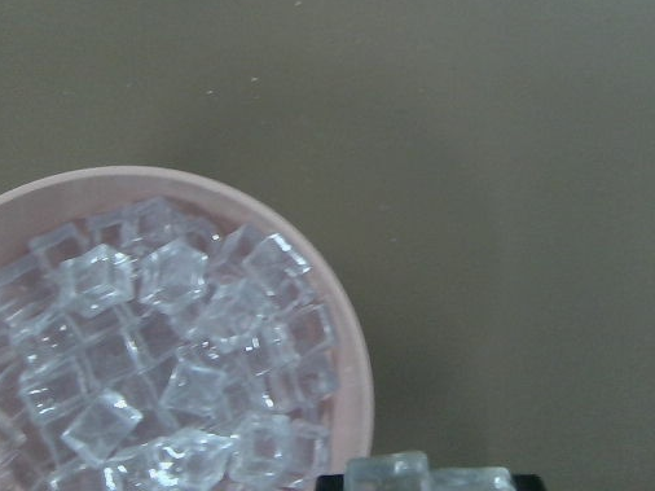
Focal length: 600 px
Width of the ice at (96, 280) please. Give it in cm. Tell me briefly.
Answer: A grasp on the ice at (96, 280) requires a jaw opening of about 3.2 centimetres.
